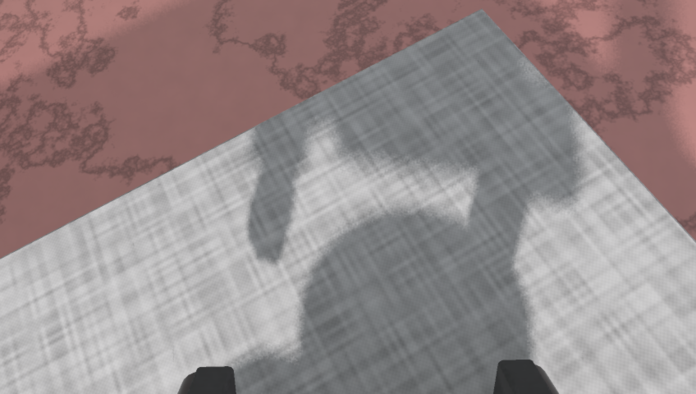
Prompt: does the point at (547, 0) sit closer to the lens than the point at (562, 311) does
Response: No.

Prompt: does the point at (194, 7) sit closer to the lens than the point at (96, 192) does
Response: No.

Prompt: distance camera the point at (397, 254)
Response: 0.181 meters.

Prompt: So how far is the point at (643, 223) from the point at (96, 192)?
Response: 1.010 meters.

Prompt: From the camera, how far is the point at (152, 338)?
Response: 0.178 meters.

Prompt: Estimate how far the point at (194, 7) lies from the point at (397, 254) in the physical scene.
Response: 1.131 meters.

Prompt: Work out how far the point at (643, 223) is from the camera's viewpoint.
Response: 0.175 meters.

